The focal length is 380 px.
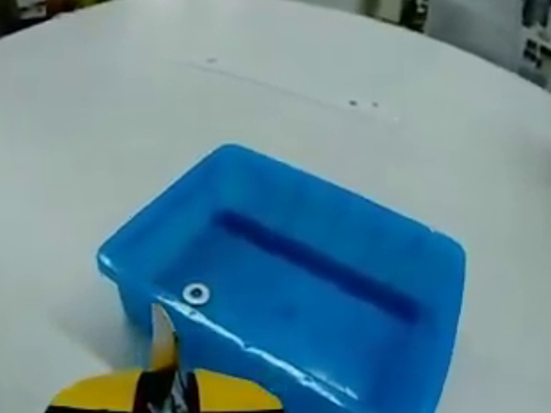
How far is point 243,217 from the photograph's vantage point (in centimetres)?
25.6

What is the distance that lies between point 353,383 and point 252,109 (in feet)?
0.973

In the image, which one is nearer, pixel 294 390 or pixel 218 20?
pixel 294 390

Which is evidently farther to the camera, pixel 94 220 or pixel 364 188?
pixel 364 188

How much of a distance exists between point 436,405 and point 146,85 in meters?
0.423

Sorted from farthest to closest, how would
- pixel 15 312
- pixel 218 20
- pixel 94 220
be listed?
1. pixel 218 20
2. pixel 94 220
3. pixel 15 312

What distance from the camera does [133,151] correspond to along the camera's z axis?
31.1 centimetres

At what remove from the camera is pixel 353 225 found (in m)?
0.226

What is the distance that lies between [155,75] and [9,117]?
0.628ft

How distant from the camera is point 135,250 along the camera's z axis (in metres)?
0.183

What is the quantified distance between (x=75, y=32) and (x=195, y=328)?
0.650m

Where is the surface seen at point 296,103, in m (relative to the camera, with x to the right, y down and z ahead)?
(0.028, -0.116, 0.420)

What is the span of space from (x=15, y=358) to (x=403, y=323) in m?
0.229

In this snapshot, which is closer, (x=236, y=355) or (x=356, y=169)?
(x=236, y=355)

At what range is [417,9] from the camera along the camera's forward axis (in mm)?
4141

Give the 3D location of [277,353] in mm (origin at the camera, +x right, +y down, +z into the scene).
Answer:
(4, 79, 195)

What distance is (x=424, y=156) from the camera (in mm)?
375

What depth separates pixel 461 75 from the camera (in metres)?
0.632

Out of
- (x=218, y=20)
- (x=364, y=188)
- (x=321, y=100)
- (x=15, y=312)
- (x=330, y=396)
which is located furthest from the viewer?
(x=218, y=20)

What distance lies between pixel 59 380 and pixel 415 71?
637 mm

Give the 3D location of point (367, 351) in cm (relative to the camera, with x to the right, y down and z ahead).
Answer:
(5.8, 8.2, 20.3)

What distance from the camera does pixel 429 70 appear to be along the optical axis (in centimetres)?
60.8

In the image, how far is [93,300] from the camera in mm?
197
